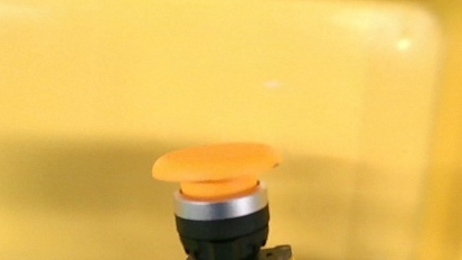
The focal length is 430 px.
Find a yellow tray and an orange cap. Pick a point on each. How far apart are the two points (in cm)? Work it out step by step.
Yellow tray: pixel (84, 38), depth: about 18.0 cm
Orange cap: pixel (224, 172), depth: about 12.7 cm
Difference in the image plane: about 8.4 cm
Depth difference = 18.0 - 12.7 = 5.3 cm
Distance = sqrt(difference in the image plane^2 + depth difference^2) = sqrt(8.4^2 + 5.3^2) = 9.9 cm
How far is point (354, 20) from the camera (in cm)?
17.4
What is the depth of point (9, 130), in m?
0.19
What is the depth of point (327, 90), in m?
0.18
